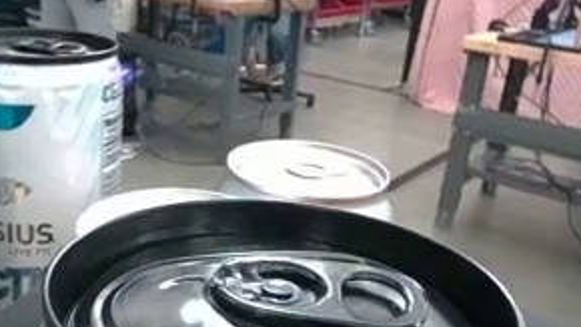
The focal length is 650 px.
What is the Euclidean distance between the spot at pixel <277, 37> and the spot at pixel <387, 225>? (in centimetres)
Around 360.3 cm.
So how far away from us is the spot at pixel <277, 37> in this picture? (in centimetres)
Around 362.7 cm.
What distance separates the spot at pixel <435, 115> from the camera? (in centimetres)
Around 434.0 cm.
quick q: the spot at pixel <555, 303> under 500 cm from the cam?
Yep.
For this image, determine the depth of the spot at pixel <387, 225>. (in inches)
Around 3.7 in.
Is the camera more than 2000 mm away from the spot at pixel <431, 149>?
Yep.
